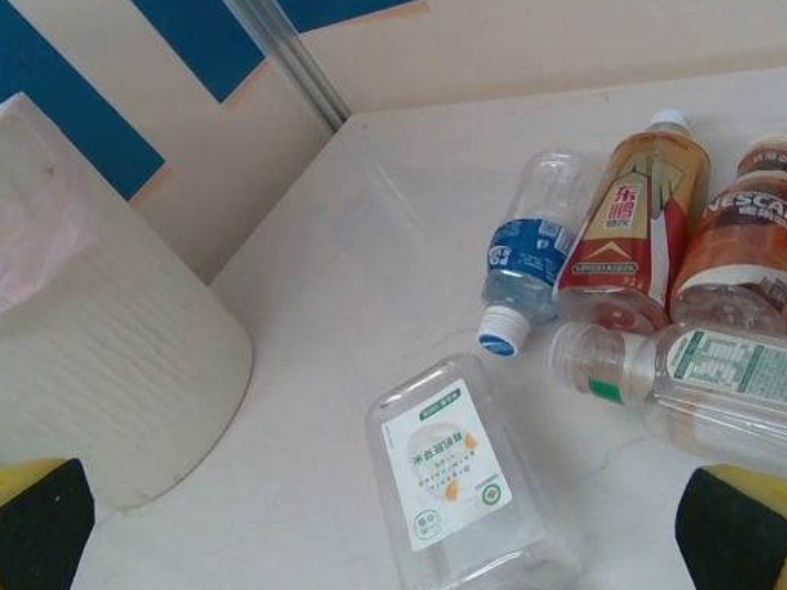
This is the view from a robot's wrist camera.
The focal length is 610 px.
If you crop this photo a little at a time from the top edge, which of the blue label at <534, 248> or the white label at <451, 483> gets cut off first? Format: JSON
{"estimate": "the blue label"}
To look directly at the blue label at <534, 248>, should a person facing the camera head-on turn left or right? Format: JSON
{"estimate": "left"}
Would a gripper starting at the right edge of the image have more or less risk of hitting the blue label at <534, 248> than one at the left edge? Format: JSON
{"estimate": "more"}
